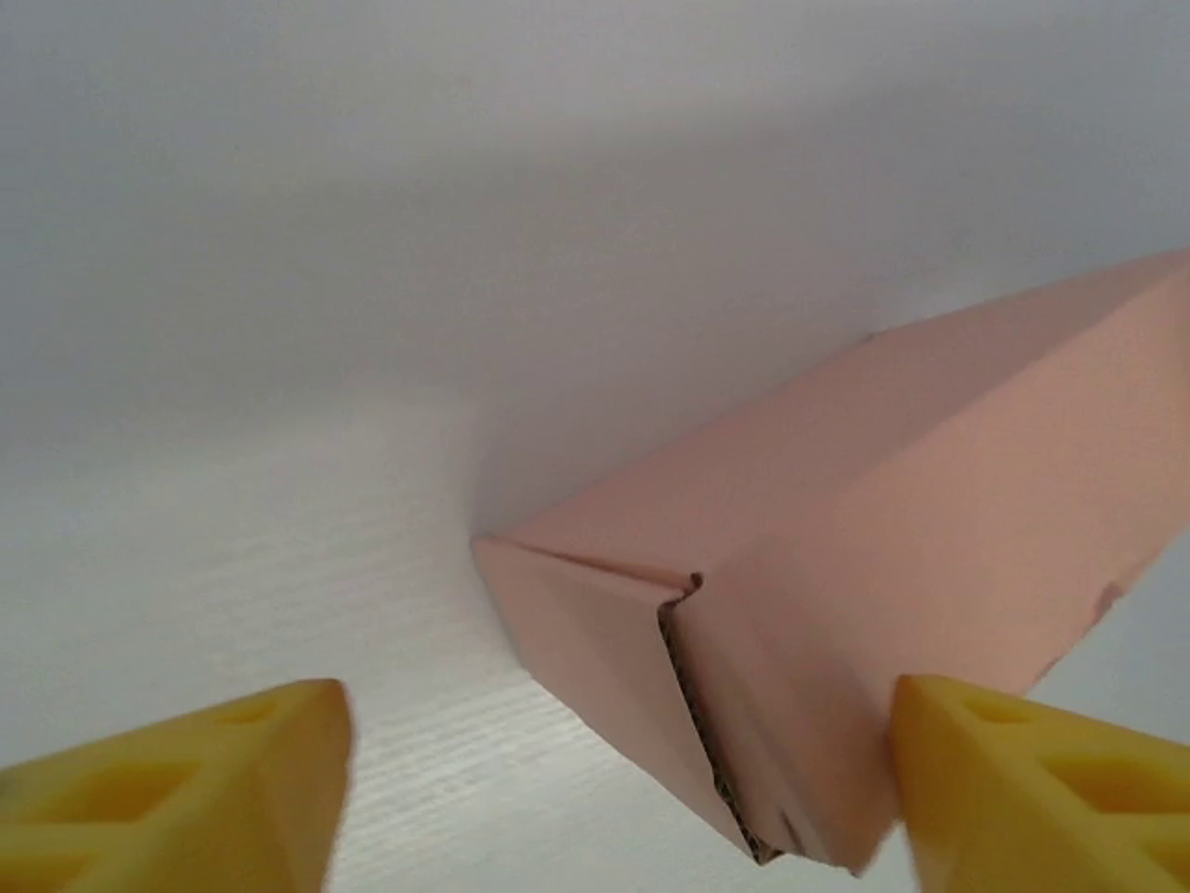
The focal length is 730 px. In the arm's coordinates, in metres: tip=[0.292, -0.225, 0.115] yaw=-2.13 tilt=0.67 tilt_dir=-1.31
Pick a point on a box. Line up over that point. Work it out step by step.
Box: at (876, 538)
Spot straight below the gripper: (417, 593)
Error right in the picture ≈ 0.036 m
Error up in the picture ≈ 0.021 m
Picture right, in the arm's axes = (cos(yaw), sin(yaw)) = (cos(-2.13), sin(-2.13)) = (-0.531, -0.848)
Picture up, in the arm's axes = (-sin(yaw), cos(yaw)) = (0.848, -0.531)
Move = error right * picture right + error up * picture up = 0.036 * (-0.531, -0.848) + 0.021 * (0.848, -0.531) = (-0.001, -0.042) m
New position = tip + move = (0.292, -0.225) + (-0.001, -0.042) = (0.291, -0.267) m
Distance to move = sqrt((-0.001)^2 + (-0.042)^2) = 0.042 m
Lined up before moving (within 0.02 m)? 0.042 >= 0.02, so no
